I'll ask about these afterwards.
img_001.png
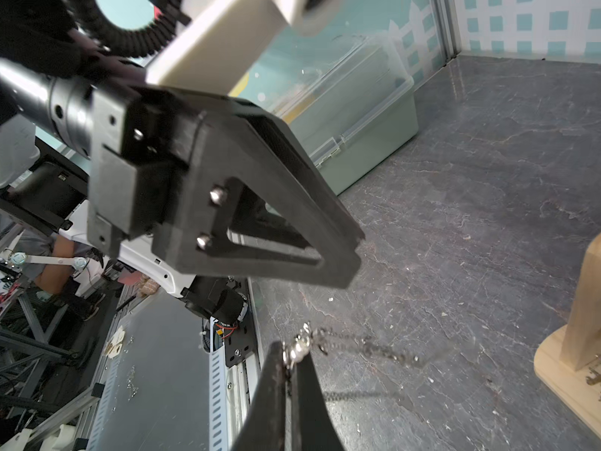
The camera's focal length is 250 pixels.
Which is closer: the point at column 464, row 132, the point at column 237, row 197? point at column 237, row 197
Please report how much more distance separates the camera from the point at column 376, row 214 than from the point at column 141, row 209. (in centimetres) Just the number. 40.4
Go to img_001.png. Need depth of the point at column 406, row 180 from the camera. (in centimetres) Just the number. 50.9
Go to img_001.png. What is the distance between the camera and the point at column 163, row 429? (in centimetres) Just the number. 47.3
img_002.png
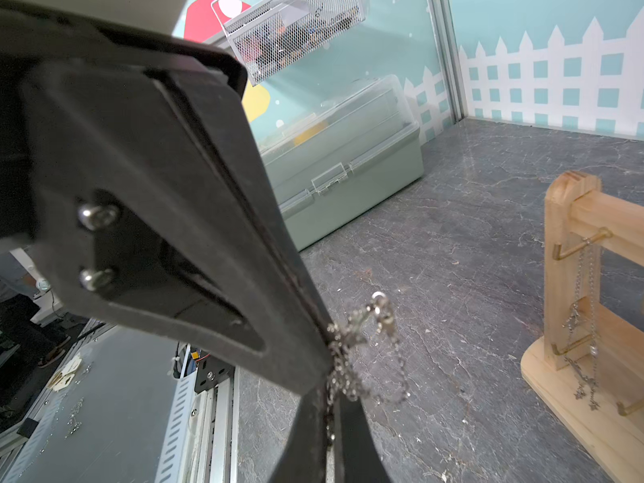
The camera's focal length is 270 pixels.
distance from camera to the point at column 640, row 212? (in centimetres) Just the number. 13.6
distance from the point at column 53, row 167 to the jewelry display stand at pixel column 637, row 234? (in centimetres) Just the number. 23.2
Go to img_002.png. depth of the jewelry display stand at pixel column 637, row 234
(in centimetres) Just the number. 13.4
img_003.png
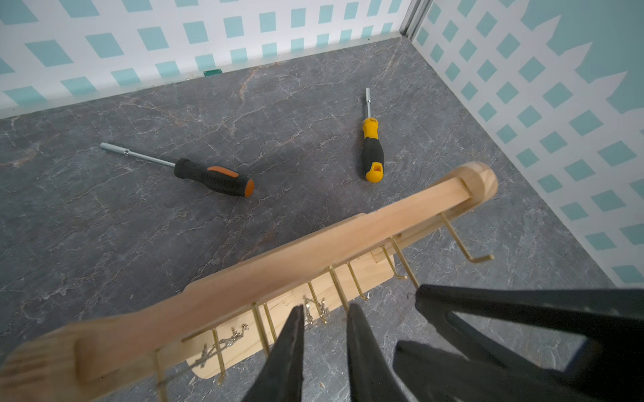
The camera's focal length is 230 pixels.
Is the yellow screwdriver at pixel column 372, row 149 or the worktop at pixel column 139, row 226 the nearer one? worktop
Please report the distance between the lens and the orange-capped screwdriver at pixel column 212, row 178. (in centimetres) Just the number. 27.8
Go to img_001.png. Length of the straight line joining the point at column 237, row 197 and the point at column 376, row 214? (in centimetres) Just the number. 42.8
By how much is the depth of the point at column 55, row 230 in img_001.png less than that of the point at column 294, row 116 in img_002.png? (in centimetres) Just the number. 36.6
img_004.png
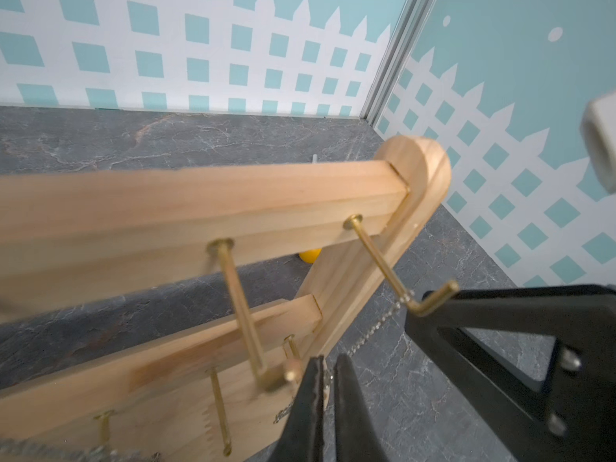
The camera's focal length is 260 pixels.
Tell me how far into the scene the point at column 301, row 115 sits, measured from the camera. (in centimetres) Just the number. 54.6
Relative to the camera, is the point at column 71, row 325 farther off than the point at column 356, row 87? No
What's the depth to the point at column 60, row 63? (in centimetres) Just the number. 33.3
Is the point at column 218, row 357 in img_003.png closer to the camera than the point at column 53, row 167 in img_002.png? No
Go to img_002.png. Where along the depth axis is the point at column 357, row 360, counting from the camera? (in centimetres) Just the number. 36.2
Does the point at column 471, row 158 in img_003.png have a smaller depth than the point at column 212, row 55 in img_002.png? No
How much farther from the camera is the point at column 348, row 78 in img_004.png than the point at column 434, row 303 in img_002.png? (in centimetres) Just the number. 16.4
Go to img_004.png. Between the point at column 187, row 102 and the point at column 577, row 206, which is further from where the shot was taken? point at column 187, row 102
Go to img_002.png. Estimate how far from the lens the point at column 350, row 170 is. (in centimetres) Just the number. 54.4
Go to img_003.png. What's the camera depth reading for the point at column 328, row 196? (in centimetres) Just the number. 33.1
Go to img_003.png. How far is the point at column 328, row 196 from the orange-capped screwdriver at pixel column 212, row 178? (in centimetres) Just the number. 15.4
